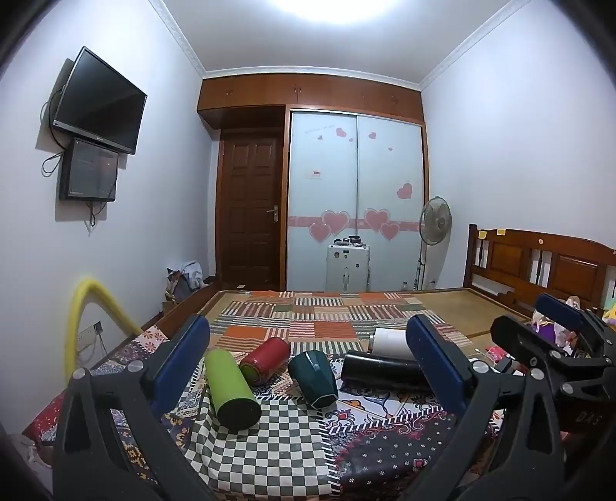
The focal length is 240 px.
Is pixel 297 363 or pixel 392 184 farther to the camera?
pixel 392 184

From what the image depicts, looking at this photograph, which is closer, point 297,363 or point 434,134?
point 297,363

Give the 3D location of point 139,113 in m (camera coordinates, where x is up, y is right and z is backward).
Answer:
(0.848, -1.058, -1.022)

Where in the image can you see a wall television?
(100, 102)

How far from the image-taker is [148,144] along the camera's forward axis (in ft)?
4.311

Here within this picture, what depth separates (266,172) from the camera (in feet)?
9.250

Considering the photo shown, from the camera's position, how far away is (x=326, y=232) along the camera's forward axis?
7.795 ft

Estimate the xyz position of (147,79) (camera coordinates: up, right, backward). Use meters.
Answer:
(1.188, -1.133, -1.045)

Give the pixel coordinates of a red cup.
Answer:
(266, 360)

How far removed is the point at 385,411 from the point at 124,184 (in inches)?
65.42

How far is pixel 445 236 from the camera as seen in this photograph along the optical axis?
2038 mm

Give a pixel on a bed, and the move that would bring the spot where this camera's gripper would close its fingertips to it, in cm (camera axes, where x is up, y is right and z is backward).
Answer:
(443, 305), offset (-32.4, 85.8, -116.6)

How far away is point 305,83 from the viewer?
2101mm

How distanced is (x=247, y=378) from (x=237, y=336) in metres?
0.591

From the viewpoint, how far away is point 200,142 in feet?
7.671

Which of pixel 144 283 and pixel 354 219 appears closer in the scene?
pixel 144 283

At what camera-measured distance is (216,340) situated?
2.796 ft

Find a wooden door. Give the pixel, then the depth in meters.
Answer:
[250,208], 2.871 meters

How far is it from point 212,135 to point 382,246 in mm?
2524

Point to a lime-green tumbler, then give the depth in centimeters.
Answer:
(231, 387), 27.7 centimeters

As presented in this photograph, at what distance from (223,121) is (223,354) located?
9.289 ft

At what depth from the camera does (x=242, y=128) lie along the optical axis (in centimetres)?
271.4

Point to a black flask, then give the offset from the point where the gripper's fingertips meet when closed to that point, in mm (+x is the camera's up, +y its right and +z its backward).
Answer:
(381, 372), offset (-173, 123, -213)
